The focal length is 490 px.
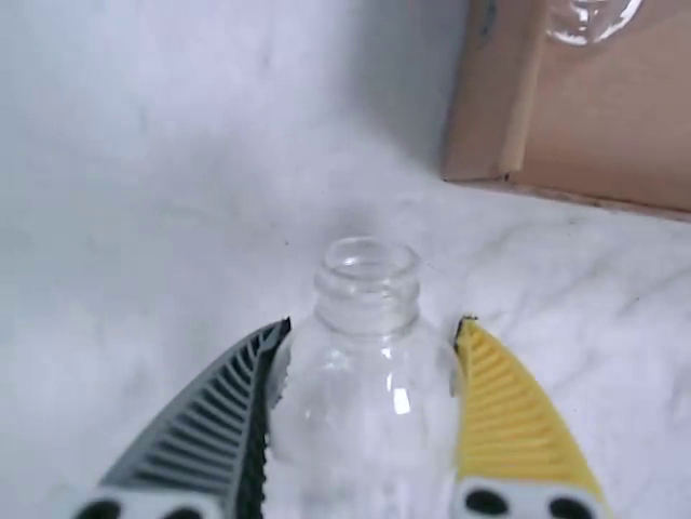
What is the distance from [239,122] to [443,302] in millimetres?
86

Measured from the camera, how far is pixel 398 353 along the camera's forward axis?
0.113 meters

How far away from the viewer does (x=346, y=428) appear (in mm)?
106

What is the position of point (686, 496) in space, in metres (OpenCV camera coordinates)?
(0.120, 0.083, 0.171)

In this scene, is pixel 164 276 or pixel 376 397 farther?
pixel 164 276

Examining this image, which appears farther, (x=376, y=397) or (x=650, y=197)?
(x=650, y=197)

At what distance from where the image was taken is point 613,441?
167 millimetres

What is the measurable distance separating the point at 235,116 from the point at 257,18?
0.029 metres

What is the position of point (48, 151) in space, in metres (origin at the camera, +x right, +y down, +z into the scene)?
(-0.092, -0.033, 0.149)

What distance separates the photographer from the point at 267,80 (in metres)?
0.148

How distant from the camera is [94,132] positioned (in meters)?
0.149

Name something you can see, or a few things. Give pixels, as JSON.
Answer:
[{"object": "clear bottle", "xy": [366, 357]}]

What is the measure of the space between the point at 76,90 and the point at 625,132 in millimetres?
169

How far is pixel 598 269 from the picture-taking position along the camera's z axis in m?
0.158

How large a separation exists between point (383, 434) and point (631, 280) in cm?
10.4

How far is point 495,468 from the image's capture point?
0.084 m

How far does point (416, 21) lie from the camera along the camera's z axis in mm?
147

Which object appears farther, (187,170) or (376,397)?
(187,170)
